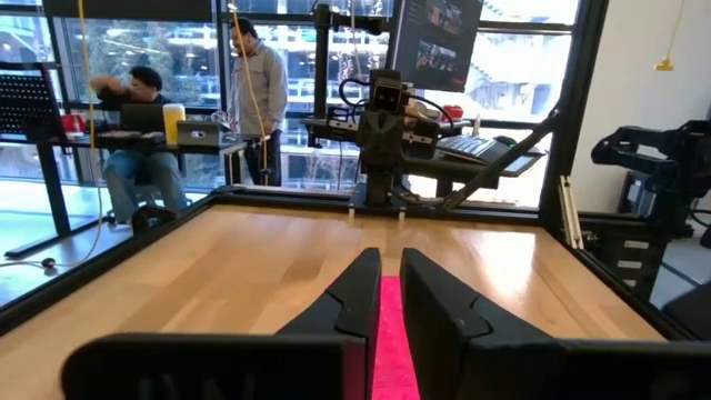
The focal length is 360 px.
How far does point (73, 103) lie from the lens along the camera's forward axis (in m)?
3.122

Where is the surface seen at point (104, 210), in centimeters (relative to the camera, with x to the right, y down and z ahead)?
(-216.4, 5.8, 304.1)

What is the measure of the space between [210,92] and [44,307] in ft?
10.478

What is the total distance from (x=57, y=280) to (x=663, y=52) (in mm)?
3289

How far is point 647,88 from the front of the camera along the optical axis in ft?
8.045

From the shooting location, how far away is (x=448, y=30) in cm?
118.8

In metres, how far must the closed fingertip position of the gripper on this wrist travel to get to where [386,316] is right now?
0.336

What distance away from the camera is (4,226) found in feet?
8.924

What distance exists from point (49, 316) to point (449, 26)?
4.077ft

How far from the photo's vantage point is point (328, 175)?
331.7 centimetres

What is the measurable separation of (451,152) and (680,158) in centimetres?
50.3

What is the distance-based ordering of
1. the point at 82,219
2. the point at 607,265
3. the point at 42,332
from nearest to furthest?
the point at 42,332, the point at 607,265, the point at 82,219

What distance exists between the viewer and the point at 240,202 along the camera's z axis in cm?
80.9

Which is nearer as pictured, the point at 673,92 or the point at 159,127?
the point at 159,127

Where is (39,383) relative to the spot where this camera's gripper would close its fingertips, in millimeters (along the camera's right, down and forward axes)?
(-291, 139, 205)

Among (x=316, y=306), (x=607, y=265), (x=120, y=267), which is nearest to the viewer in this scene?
(x=316, y=306)

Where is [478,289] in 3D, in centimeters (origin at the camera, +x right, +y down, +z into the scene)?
(16.8, 12.0, 50.3)

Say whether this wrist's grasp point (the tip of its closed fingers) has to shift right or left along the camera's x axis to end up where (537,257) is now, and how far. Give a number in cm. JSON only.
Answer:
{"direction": "right", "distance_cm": 29.7}

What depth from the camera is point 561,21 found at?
9.374 feet

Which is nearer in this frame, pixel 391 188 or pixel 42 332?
pixel 42 332

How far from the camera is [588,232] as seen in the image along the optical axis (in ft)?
2.453

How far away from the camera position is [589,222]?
0.743 meters

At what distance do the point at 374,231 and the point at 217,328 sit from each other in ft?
1.191

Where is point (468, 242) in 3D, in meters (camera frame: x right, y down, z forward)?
(0.201, 0.072, 0.662)

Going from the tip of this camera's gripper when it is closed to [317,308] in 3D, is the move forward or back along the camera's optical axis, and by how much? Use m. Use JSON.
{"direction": "back", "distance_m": 0.041}

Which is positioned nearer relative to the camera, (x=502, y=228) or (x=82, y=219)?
(x=502, y=228)

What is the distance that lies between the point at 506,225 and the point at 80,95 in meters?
3.809
